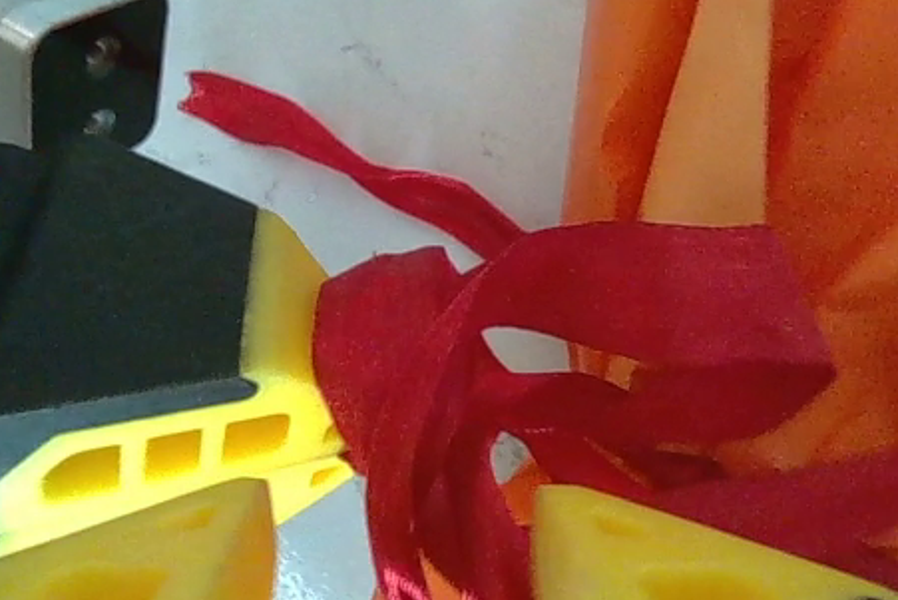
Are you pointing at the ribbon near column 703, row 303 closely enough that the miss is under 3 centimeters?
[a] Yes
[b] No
b
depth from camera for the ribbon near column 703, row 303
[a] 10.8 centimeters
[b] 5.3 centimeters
a
